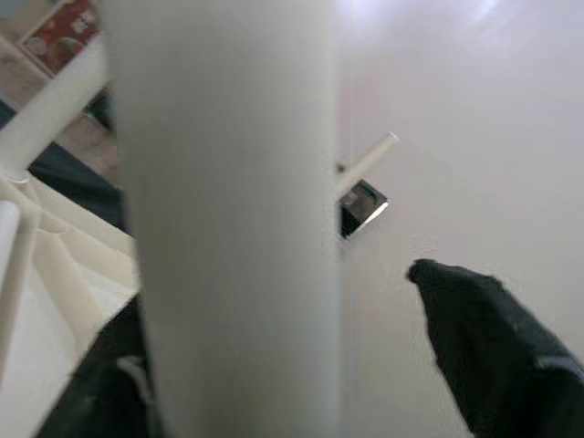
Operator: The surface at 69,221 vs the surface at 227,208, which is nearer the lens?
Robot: The surface at 227,208
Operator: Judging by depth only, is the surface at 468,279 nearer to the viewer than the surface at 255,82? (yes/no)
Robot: No
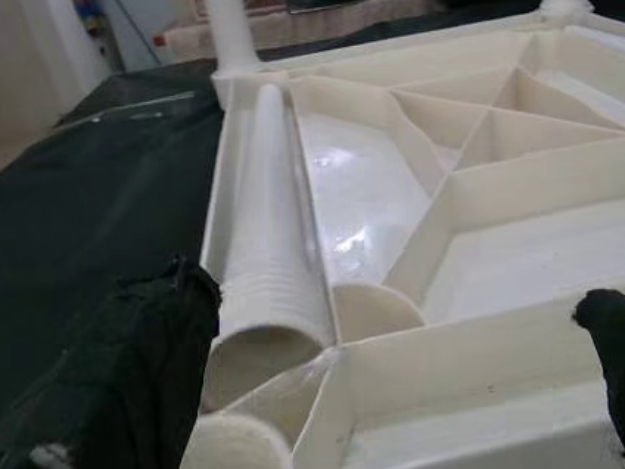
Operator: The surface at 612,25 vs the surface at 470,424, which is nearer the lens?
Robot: The surface at 470,424
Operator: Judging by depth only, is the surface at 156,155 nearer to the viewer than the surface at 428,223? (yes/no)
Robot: No
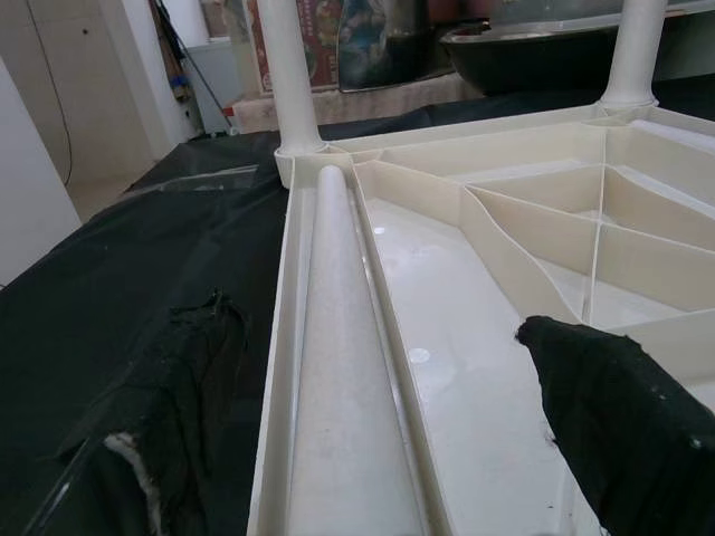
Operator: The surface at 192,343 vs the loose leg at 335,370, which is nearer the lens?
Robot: The surface at 192,343
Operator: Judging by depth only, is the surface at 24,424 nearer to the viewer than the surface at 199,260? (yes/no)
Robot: Yes
